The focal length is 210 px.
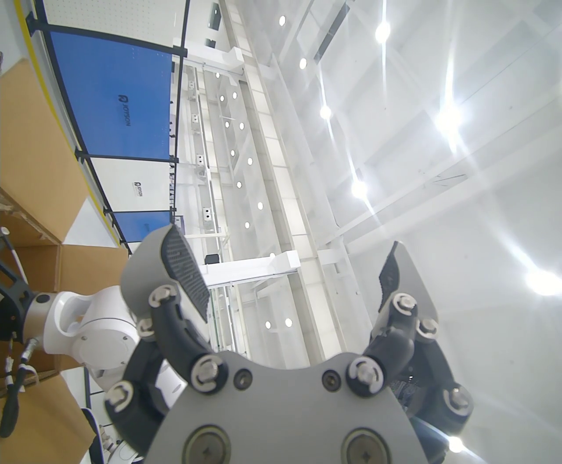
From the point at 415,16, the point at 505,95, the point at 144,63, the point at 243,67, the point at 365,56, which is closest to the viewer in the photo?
the point at 144,63

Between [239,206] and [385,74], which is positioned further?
[239,206]

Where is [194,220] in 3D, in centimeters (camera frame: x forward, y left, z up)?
(683.6, 305.3, 37.5)

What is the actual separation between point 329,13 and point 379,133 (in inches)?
117.93

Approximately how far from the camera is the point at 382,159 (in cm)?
410.2

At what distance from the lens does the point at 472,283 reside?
3.104 m

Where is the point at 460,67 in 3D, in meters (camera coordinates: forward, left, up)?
(2.879, -2.602, 2.472)

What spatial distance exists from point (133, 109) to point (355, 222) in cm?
407.9

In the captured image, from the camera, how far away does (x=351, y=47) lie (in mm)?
4197

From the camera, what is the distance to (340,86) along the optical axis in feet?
14.863

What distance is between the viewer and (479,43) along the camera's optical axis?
8.547 ft

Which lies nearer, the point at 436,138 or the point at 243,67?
the point at 436,138

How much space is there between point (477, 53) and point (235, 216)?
22.975 ft

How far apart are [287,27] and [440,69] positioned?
4.534 metres

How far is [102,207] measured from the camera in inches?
126.01

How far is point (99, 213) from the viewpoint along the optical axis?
3068 millimetres

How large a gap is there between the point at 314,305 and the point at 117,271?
4.809 metres

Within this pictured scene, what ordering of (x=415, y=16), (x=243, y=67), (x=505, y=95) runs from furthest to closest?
(x=243, y=67) → (x=415, y=16) → (x=505, y=95)

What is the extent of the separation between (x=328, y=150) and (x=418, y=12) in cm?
281.8

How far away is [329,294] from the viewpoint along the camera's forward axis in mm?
5059

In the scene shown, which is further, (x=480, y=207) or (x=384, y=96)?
(x=384, y=96)

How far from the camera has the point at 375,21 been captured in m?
3.597

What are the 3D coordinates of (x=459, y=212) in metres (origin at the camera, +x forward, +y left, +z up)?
(3.179, -2.690, 0.306)
